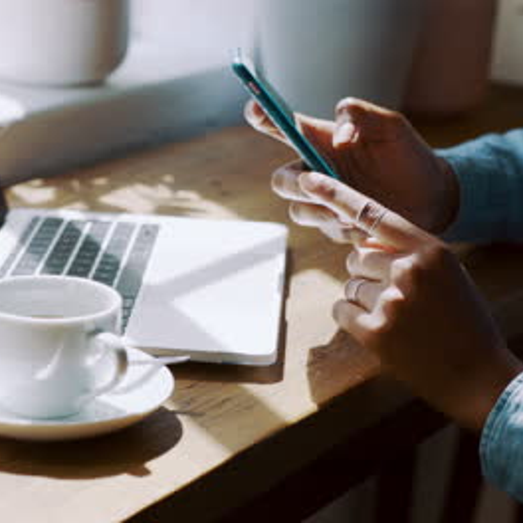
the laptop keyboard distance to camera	48.5 in.
